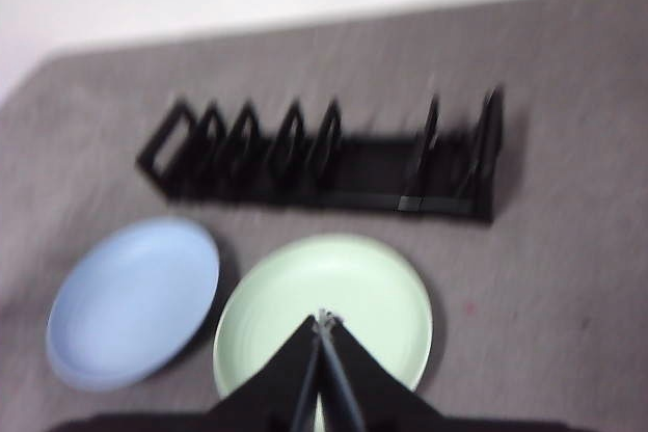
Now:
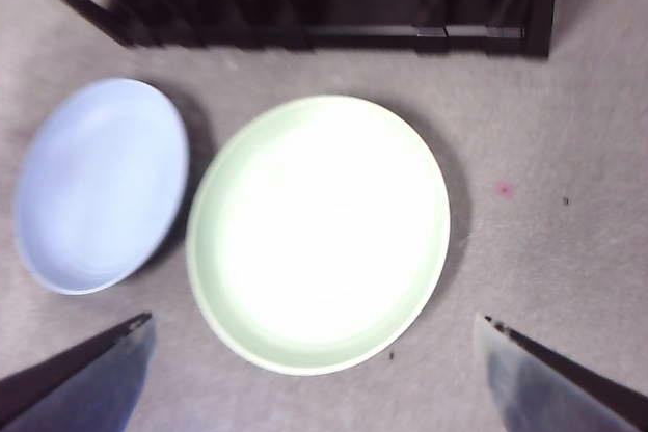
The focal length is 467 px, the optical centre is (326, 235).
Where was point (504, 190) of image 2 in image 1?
[469, 310]
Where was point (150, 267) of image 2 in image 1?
[168, 370]
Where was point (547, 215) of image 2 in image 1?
[502, 327]
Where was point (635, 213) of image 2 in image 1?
[563, 326]
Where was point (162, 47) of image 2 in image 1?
[203, 202]
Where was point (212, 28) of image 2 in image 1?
[249, 191]
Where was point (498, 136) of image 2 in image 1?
[462, 272]
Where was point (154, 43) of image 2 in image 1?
[197, 198]
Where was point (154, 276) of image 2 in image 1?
[171, 378]
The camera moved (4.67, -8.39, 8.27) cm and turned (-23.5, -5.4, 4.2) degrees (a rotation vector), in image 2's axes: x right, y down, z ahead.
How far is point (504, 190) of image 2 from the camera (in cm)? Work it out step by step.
Match in image 1: (469, 310)
Lens distortion: small
Without the rotation = (469, 310) rotated by (23.5, 5.4, -4.2) degrees = (522, 101)
Parallax in y = 101 - 190 = -89 px
Pixels from centre = 101 - 235 = -134 px
Depth = (focal length * move down - pixels from centre * move ahead) / parallax = (467 * (-8.39) - (-134) * 8.27) / (-89) = (-3918.13 - (-1108.18)) / (-89) = -2809.95 / (-89) = 31.6 cm
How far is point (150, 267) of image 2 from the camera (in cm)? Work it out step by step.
Match in image 1: (168, 370)
Lens distortion: small
Without the rotation = (168, 370) rotated by (23.5, 5.4, -4.2) degrees = (223, 183)
Parallax in y = 183 - 267 = -84 px
Pixels from centre = 183 - 235 = -52 px
Depth = (focal length * move down - pixels from centre * move ahead) / parallax = (467 * (-8.39) - (-52) * 8.27) / (-84) = (-3918.13 - (-430.04)) / (-84) = -3488.09 / (-84) = 41.5 cm
